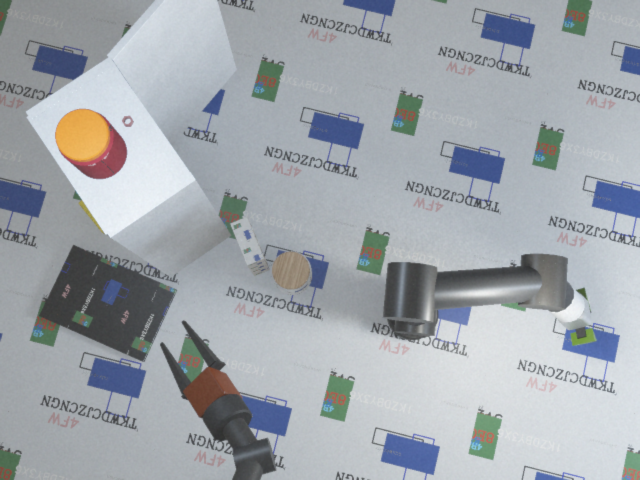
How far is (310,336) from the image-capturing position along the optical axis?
1.889 meters

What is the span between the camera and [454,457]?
6.061 ft

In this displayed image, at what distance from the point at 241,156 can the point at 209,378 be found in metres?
0.645

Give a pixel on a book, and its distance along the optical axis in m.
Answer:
(108,303), 1.886 m

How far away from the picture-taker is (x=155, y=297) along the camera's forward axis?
6.193 ft

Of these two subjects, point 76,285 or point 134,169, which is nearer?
point 134,169

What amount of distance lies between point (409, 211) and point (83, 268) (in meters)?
0.726

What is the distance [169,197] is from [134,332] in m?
0.586

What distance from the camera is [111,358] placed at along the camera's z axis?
1883mm

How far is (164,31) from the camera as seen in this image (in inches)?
59.49

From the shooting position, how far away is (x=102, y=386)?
73.76 inches

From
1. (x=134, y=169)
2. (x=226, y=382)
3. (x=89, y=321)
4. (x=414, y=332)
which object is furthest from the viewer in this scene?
(x=89, y=321)

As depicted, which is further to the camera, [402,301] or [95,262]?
[95,262]

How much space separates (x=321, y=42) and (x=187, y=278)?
61.8 centimetres

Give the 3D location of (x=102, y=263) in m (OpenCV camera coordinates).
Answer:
(-0.475, 0.051, 1.900)

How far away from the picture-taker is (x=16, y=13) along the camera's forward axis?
200.7 cm

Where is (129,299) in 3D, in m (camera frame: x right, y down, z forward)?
(-0.413, 0.129, 1.887)

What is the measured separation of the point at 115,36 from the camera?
199.8cm
